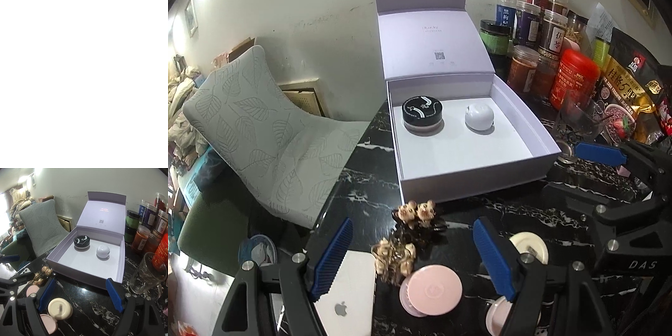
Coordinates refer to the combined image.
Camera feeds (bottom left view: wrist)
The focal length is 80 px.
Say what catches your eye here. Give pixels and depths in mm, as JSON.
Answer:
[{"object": "cream round case", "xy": [60, 308], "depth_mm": 132}]

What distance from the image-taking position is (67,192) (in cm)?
67.2

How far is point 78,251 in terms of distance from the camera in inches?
12.74

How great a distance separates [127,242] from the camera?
14.50 inches

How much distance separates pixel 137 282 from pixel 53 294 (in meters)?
0.240

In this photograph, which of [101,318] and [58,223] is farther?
[58,223]

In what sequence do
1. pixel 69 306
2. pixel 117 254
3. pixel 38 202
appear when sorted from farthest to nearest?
pixel 38 202
pixel 117 254
pixel 69 306

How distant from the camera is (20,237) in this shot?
0.698 m

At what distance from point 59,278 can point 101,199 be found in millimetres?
471

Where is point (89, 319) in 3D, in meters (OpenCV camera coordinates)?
(0.017, 0.170, 0.148)

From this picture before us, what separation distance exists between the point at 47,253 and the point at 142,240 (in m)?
0.416

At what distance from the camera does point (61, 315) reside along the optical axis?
0.397 ft

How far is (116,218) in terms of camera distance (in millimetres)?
335

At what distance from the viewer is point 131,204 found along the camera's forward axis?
13.92 inches

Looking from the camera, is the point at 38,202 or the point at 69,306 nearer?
the point at 69,306

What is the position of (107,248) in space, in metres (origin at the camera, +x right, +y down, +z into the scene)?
(0.085, -0.012, 0.278)

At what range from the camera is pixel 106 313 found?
15.6 centimetres

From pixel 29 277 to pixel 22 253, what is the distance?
993 millimetres
